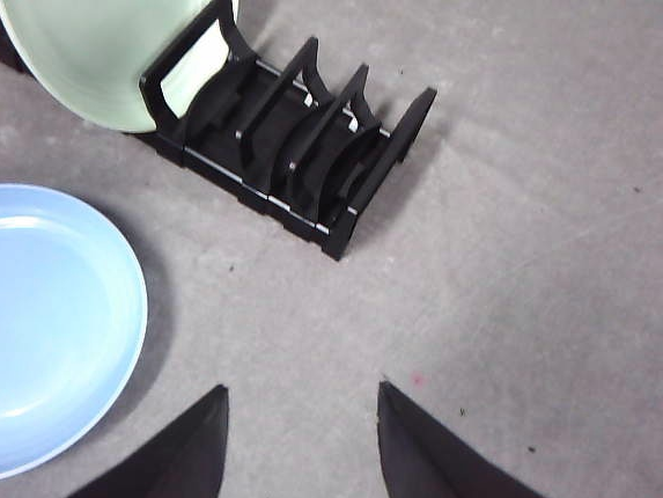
Query: Quick check: is the end effector to the left of the blue plate near (34, 301)?
Result: no
Query: In the picture, does the path from the dish rack near (304, 153) to the blue plate near (34, 301) go down or up?
Result: down
Query: quick one: does the blue plate near (34, 301) move right or left to get to the dish rack near (304, 153)?
Result: right
